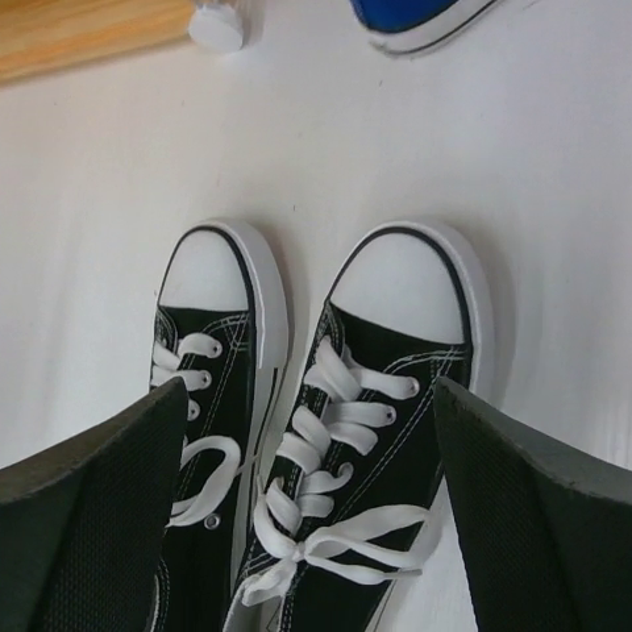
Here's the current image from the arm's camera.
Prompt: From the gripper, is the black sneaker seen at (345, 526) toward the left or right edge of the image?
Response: right

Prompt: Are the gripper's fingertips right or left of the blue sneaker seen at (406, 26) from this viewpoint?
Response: left

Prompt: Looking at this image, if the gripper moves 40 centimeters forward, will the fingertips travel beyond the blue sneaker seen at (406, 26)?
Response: yes

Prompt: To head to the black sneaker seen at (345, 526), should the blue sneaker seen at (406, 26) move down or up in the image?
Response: down

